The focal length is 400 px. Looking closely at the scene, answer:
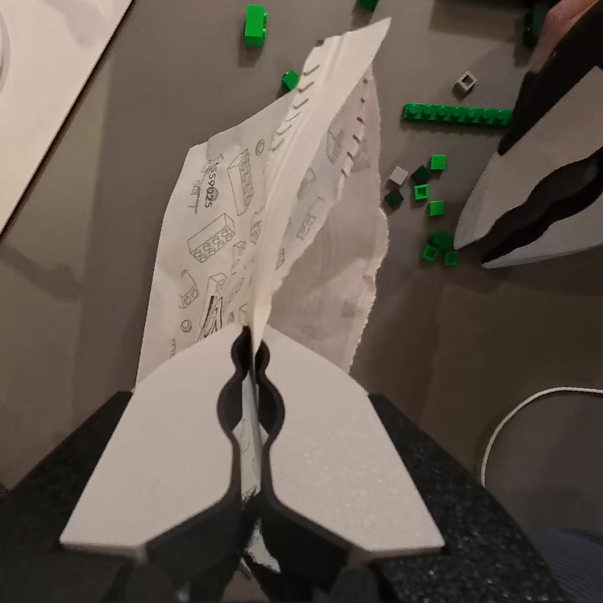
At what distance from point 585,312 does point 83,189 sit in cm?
31.0

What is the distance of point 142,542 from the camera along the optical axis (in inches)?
2.21

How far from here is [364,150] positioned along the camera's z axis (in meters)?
0.149

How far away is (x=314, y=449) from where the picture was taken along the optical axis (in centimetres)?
7.9

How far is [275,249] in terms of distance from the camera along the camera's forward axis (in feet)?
0.385

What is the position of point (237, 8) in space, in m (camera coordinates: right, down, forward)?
(-0.039, -0.163, 0.251)

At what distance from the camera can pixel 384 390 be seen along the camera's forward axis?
255 mm

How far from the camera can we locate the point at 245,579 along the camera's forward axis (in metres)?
0.243

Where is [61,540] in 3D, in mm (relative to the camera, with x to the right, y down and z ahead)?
(-38, 38, 55)

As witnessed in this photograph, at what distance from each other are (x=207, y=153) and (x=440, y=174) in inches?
5.32

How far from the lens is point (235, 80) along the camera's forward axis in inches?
9.84

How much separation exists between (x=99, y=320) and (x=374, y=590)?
0.764ft

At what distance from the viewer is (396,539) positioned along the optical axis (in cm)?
6.3

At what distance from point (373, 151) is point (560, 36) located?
111 millimetres

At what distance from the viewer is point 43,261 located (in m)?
0.237

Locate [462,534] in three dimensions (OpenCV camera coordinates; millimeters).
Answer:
(26, 38, 65)
